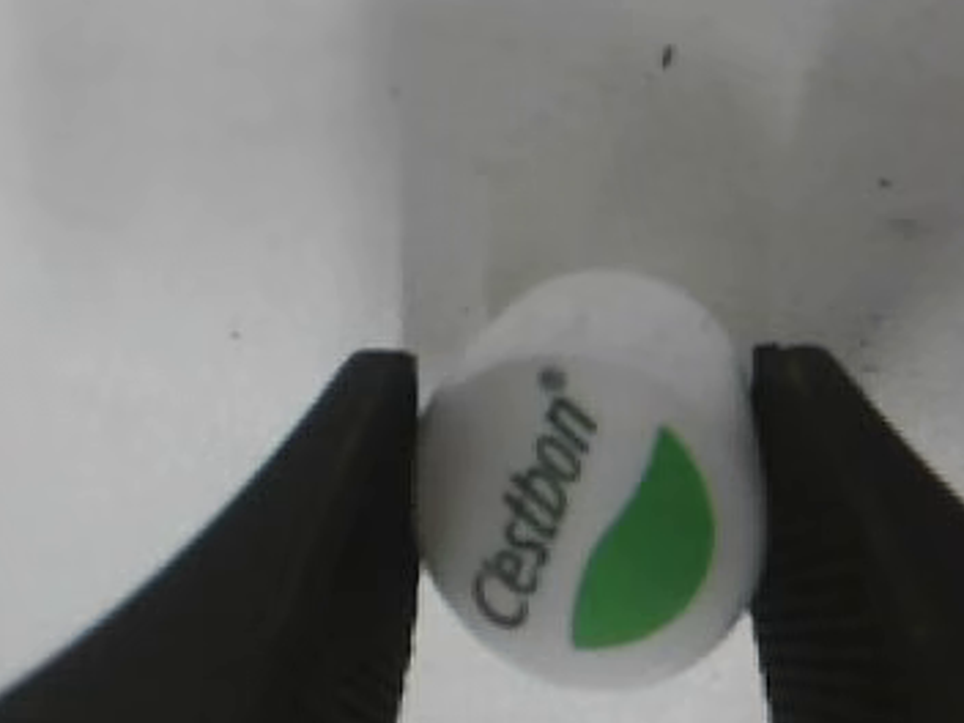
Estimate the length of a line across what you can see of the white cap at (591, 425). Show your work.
Physical span ≈ 3.5 cm
Opposite edges: (591, 272), (591, 688)
Span in pixels = 688 - 272 = 416 px
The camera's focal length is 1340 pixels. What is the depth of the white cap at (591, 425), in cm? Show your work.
Depth = focal length · physical span / span in pixels = 1340 · 3.5 / 416 = 11.3 cm
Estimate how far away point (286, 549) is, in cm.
8.5
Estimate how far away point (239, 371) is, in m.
0.14
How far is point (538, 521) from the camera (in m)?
0.11
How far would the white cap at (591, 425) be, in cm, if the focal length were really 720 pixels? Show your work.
Depth = focal length · physical span / span in pixels = 720 · 3.5 / 416 = 6.1 cm
